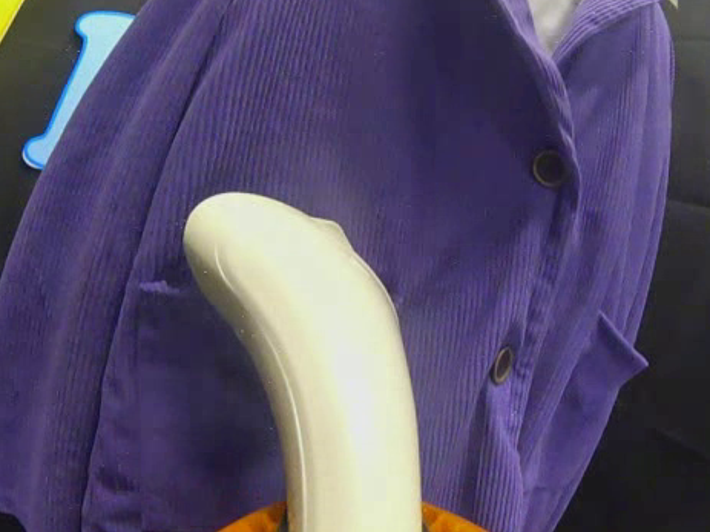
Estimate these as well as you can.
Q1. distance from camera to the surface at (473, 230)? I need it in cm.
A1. 25.7 cm.

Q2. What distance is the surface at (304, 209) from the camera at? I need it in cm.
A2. 22.7 cm.

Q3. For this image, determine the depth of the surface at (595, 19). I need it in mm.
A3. 256 mm.

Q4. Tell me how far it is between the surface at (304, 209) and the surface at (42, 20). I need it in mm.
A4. 694 mm.

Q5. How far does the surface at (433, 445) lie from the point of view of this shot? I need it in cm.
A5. 25.0 cm.

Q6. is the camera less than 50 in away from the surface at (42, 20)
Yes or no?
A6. Yes.

